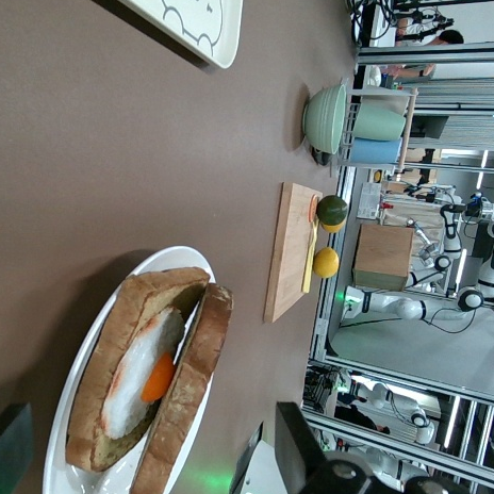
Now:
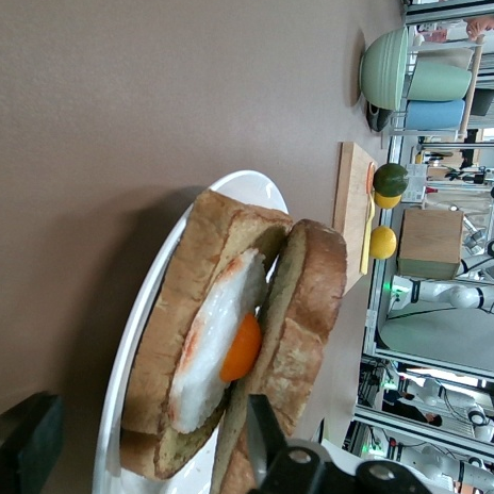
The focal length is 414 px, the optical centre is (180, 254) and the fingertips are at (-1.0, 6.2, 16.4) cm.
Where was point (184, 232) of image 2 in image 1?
[114, 304]
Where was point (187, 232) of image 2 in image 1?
[116, 304]
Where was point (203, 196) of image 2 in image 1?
[128, 281]
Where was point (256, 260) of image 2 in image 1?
[171, 315]
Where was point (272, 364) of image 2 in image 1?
[171, 394]
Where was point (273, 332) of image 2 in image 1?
[177, 370]
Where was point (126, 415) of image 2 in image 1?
[71, 426]
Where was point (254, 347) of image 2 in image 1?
[168, 378]
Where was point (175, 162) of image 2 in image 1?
[118, 236]
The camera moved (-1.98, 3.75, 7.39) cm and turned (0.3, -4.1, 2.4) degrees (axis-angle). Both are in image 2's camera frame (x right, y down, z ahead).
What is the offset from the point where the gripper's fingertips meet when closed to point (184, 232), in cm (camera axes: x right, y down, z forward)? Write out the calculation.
Match in image 1: (114, 304)
Lens distortion: small
Without the rotation = (114, 304) rotated by (-0.3, 4.1, -2.4) degrees = (146, 308)
Disparity in y = 308 - 232 = 76 px
Pixels from centre = 308 - 254 = 54 px
Depth = (focal length * move down - pixels from centre * move ahead) / disparity = (414 * 3.75 - 54 * 7.39) / 76 = (1552.5 - 399.06) / 76 = 1153.44 / 76 = 15.2 cm
Right of the camera = (x - centre x) * depth / focal length = (184 - 180) * 15.2 / 414 = 0.1 cm
Down from the camera = (y - centre y) * depth / focal length = (232 - 254) * 15.2 / 414 = -0.8 cm
Offset = (right, down, depth) - fingertips = (0.1, -0.8, 15.2) - (-1.0, 6.2, 16.4) = (1.1, -7.0, -1.2) cm
Between the fingers? no
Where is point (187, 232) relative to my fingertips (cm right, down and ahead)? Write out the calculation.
Match in image 1: (116, 304)
Lens distortion: small
Without the rotation = (116, 304) rotated by (-0.3, 4.1, -2.4) degrees = (148, 308)
Disparity in y = 308 - 232 = 76 px
Pixels from centre = 308 - 254 = 54 px
Depth = (focal length * move down - pixels from centre * move ahead) / disparity = (414 * 3.75 - 54 * 7.39) / 76 = (1552.5 - 399.06) / 76 = 1153.44 / 76 = 15.2 cm
Right of the camera = (x - centre x) * depth / focal length = (187 - 180) * 15.2 / 414 = 0.3 cm
Down from the camera = (y - centre y) * depth / focal length = (232 - 254) * 15.2 / 414 = -0.8 cm
Offset = (right, down, depth) - fingertips = (0.3, -0.8, 15.2) - (-1.0, 6.2, 16.4) = (1.3, -7.0, -1.2) cm
Between the fingers? no
